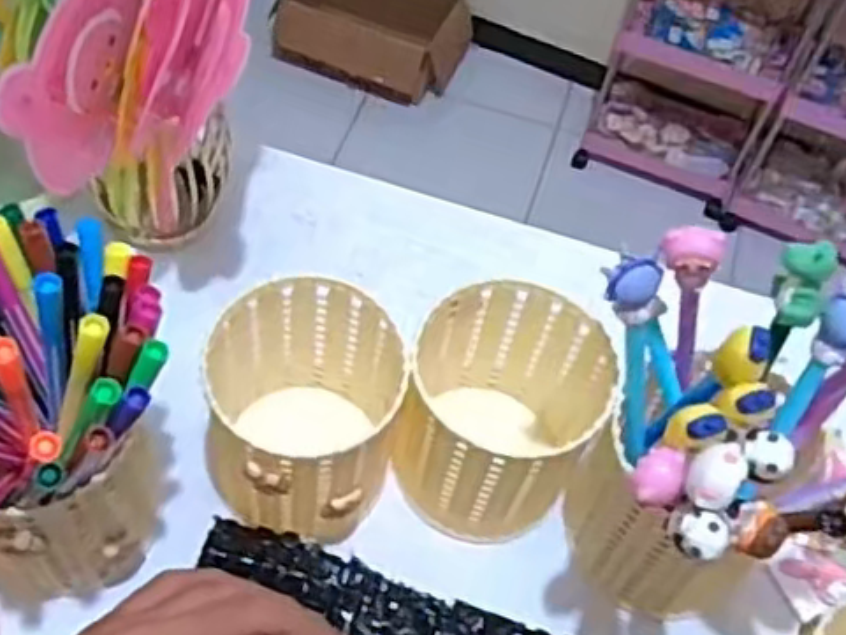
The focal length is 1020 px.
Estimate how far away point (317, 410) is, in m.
0.41
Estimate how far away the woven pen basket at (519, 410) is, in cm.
45.7
